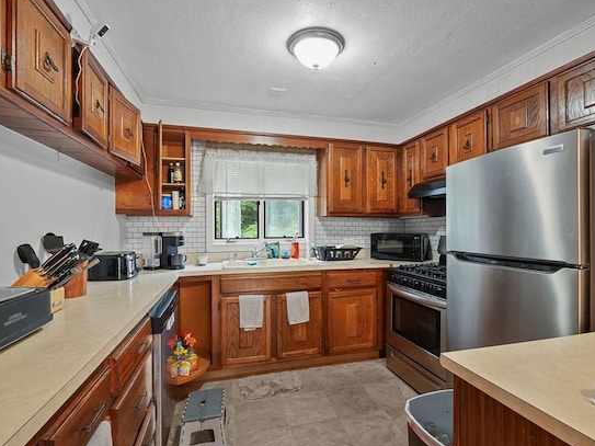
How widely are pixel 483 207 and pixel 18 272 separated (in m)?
2.34

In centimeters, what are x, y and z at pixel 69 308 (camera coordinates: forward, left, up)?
(147, 102, -38)

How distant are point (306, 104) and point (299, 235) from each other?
1.41m

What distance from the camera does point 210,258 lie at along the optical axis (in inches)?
131

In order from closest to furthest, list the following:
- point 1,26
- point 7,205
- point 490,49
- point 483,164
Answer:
point 1,26 < point 7,205 < point 483,164 < point 490,49

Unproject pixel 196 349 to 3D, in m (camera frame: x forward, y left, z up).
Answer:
(2.68, 0.83, -1.05)

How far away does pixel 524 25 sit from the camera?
1.81m

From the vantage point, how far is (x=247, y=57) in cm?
225

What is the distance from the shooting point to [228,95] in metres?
2.91

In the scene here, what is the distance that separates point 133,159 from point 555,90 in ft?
9.26

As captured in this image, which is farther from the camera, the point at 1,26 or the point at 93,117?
the point at 93,117

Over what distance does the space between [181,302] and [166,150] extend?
1.50m

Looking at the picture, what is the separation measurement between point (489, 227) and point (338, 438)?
1.52 metres

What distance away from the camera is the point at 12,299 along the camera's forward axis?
989mm

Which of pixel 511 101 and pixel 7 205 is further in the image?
pixel 511 101

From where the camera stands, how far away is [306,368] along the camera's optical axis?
2.86 meters

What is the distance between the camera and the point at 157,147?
2.95 meters

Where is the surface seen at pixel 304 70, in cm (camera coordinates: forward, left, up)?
(242, -6, 116)

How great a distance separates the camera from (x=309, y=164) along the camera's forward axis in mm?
3549

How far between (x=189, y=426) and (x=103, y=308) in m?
0.75

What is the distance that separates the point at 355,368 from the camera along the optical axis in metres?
2.84

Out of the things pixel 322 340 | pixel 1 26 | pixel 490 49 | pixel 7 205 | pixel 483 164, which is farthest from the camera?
pixel 322 340

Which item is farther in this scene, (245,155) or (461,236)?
(245,155)
